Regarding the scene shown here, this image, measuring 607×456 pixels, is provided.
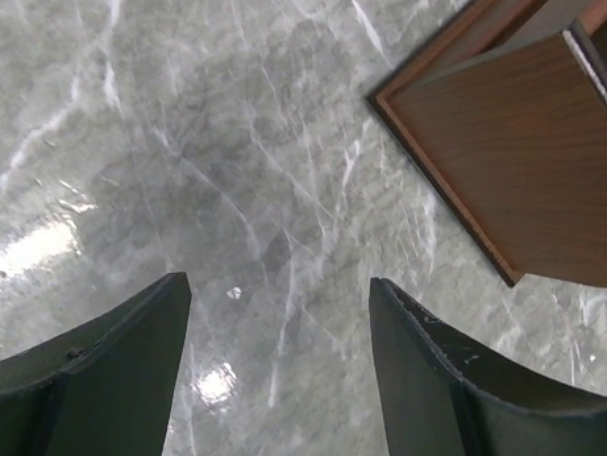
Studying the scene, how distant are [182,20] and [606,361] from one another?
1.159 feet

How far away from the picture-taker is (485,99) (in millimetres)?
219

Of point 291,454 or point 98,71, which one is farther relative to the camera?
point 291,454

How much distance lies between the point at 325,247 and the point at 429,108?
92 mm

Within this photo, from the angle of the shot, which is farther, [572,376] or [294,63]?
[572,376]

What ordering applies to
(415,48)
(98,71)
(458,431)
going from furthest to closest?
(415,48), (98,71), (458,431)

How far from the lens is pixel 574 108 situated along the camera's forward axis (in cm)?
18.6

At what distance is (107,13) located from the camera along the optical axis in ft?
0.804

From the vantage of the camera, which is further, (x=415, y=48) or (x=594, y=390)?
(x=594, y=390)

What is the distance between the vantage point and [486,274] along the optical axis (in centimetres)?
32.4

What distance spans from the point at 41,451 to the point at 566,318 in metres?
0.353

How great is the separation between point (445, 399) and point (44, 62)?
0.783 ft

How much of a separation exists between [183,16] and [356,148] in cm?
11.4

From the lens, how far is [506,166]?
24.3 centimetres

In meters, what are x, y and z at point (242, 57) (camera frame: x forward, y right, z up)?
(0.267, -0.032, 0.089)

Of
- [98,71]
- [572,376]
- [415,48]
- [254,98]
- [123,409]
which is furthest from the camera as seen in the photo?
[572,376]

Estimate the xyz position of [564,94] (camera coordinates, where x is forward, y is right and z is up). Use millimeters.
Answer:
(185, 94, 48)

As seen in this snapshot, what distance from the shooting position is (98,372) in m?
0.084

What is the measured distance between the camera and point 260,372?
0.279 meters

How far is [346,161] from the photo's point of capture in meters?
0.289

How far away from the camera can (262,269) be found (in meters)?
0.277

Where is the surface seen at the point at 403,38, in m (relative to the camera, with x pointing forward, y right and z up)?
(0.297, 0.058, 0.109)

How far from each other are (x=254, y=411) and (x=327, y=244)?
99 millimetres
